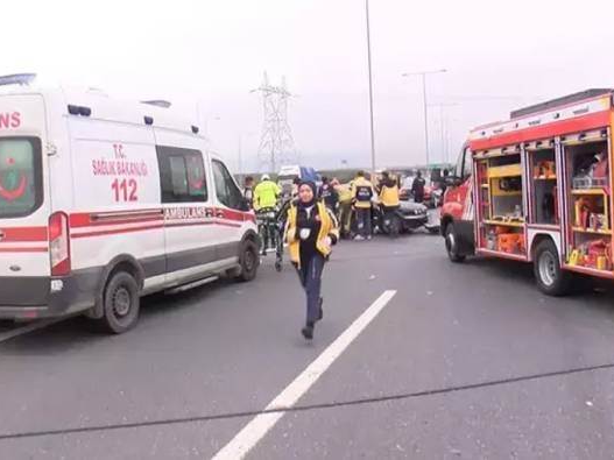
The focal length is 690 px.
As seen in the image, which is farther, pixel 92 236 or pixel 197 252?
pixel 197 252

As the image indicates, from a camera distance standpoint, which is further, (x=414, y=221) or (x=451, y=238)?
(x=414, y=221)

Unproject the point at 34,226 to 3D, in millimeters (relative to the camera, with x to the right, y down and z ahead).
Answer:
(-2665, -34, 6774)

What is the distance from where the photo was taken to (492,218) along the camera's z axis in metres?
11.1

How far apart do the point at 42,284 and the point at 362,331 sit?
328cm

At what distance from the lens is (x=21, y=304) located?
6.83 m

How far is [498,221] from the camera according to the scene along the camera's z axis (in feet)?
35.4

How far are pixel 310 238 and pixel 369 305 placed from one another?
2155 mm

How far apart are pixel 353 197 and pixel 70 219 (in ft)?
42.9

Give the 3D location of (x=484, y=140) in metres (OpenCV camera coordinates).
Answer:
(2.81, -1.42, 10.92)

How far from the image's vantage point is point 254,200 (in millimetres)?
16150

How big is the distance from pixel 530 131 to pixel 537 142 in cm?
25

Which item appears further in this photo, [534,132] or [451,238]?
[451,238]

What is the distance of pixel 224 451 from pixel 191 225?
17.4 feet

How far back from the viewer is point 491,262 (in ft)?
42.7

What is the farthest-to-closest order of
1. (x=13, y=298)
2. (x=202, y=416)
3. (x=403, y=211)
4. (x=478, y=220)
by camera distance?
(x=403, y=211) > (x=478, y=220) > (x=13, y=298) > (x=202, y=416)

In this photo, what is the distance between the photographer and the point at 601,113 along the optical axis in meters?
7.61

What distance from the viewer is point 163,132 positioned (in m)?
8.71

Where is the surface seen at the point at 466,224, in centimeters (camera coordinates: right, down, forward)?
(282, -10, 1217)

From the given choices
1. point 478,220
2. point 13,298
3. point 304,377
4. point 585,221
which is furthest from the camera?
point 478,220

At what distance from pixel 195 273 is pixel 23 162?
3.08 meters

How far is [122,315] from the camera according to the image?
7.75 m

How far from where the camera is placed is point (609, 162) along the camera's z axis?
753cm
